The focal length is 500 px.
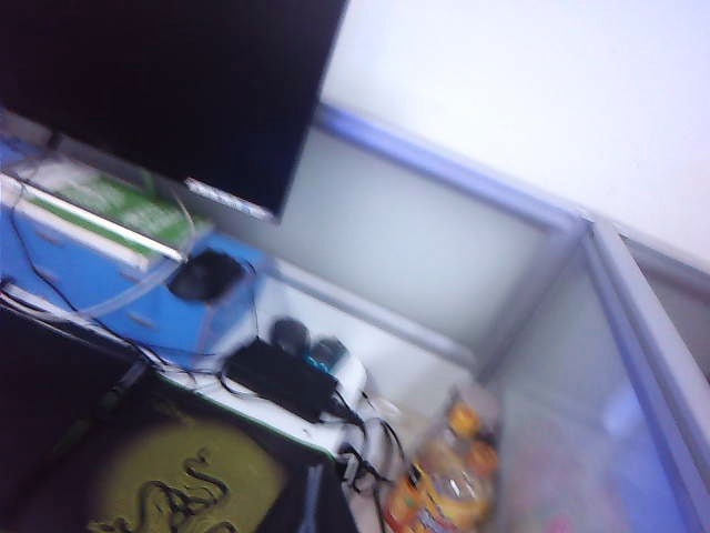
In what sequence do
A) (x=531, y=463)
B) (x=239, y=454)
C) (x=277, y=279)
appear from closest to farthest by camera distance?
1. (x=531, y=463)
2. (x=239, y=454)
3. (x=277, y=279)

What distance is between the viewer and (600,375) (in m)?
0.491

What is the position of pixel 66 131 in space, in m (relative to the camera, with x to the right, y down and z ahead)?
(-0.416, -0.188, 0.713)

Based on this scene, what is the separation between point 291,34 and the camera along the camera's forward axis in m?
0.594

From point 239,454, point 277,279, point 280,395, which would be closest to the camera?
point 239,454

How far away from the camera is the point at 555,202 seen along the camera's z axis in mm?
689

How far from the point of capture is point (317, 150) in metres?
0.749

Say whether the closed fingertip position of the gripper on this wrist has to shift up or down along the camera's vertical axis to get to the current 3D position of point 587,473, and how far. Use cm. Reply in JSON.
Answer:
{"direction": "down", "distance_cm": 14.3}

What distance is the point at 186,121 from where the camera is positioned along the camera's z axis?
66.8 centimetres

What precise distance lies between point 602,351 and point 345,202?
1.379 ft

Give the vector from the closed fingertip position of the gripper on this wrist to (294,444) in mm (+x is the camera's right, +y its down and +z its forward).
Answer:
(-78, 198, 566)

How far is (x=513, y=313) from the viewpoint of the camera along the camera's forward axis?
30.23 inches

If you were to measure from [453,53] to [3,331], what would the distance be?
2.187ft

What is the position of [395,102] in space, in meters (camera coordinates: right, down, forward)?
(0.048, -0.226, 0.704)

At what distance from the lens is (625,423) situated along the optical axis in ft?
1.353

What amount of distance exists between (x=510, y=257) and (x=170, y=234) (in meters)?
0.504

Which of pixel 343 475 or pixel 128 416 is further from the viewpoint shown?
pixel 343 475

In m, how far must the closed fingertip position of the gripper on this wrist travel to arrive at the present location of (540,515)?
0.469

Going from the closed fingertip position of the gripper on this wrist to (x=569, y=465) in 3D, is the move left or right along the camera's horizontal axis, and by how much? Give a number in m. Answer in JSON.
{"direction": "right", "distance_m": 0.203}

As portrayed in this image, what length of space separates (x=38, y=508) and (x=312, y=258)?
483 mm

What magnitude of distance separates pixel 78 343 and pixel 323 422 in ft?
1.108

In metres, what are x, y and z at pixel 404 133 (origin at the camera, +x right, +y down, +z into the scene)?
(0.059, -0.181, 0.697)

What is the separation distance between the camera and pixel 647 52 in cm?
61.4

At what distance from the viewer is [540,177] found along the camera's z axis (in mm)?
701

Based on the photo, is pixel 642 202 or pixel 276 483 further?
pixel 642 202

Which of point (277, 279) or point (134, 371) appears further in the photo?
point (277, 279)

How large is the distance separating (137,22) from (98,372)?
0.434 metres
